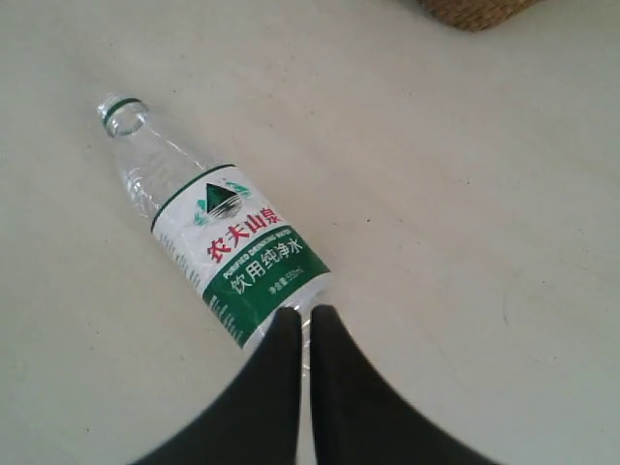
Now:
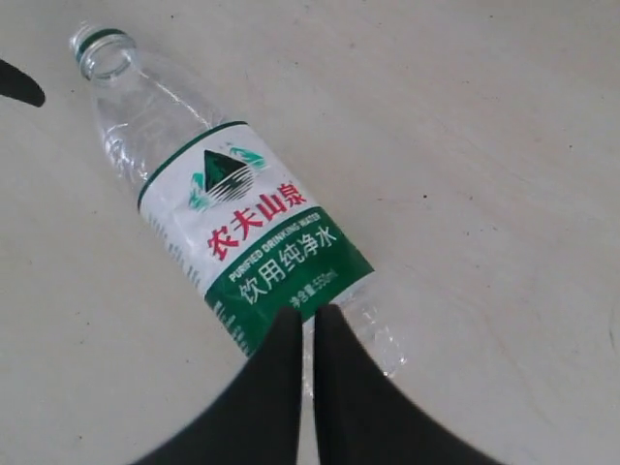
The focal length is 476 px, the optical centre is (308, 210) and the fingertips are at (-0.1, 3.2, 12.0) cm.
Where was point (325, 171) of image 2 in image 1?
[293, 202]
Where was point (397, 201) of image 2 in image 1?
[348, 224]
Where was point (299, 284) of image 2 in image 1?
[276, 277]
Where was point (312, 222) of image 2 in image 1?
[285, 235]
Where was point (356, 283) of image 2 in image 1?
[317, 277]
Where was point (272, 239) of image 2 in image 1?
[256, 246]
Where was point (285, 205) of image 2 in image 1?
[265, 223]
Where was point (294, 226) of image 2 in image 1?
[272, 237]
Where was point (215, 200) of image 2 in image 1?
[214, 218]
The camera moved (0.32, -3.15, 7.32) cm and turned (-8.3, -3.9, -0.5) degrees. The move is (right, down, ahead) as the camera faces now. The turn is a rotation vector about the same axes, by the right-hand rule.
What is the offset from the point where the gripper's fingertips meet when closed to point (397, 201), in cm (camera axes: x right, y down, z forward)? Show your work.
In image 1: (348, 224)
Lens distortion: small
With the camera's turn undone = (348, 224) rotated by (8.3, 3.9, 0.5) degrees = (381, 155)
Disparity in y = 155 - 201 = -46 px
Pixels from centre = 155 - 210 = -55 px
Depth = (focal length * move down - pixels from centre * move ahead) / disparity = (476 * (-3.15) - (-55) * 7.32) / (-46) = (-1499.4 - (-402.6)) / (-46) = -1096.8 / (-46) = 23.8 cm
Right of the camera = (x - centre x) * depth / focal length = (397 - 308) * 23.8 / 476 = 4.5 cm
Down from the camera = (y - centre y) * depth / focal length = (201 - 210) * 23.8 / 476 = -0.5 cm
From the fingertips = (right, down, depth) - fingertips = (4.5, -0.5, 23.8) - (-0.1, 3.2, 12.0) = (4.6, -3.7, 11.8) cm
Between the fingers? no
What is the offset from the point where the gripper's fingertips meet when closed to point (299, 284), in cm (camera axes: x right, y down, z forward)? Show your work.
In image 1: (276, 277)
Lens distortion: small
With the camera's turn undone = (276, 277) rotated by (8.3, 3.9, 0.5) degrees = (308, 207)
Disparity in y = 207 - 284 = -77 px
Pixels from centre = 207 - 210 = -3 px
Depth = (focal length * move down - pixels from centre * move ahead) / disparity = (476 * (-3.15) - (-3) * 7.32) / (-77) = (-1499.4 - (-21.96)) / (-77) = -1477.44 / (-77) = 19.2 cm
Right of the camera = (x - centre x) * depth / focal length = (299 - 308) * 19.2 / 476 = -0.4 cm
Down from the camera = (y - centre y) * depth / focal length = (284 - 210) * 19.2 / 476 = 3.0 cm
From the fingertips = (right, down, depth) - fingertips = (-0.4, 3.0, 19.2) - (-0.1, 3.2, 12.0) = (-0.3, -0.2, 7.2) cm
Between the fingers? no
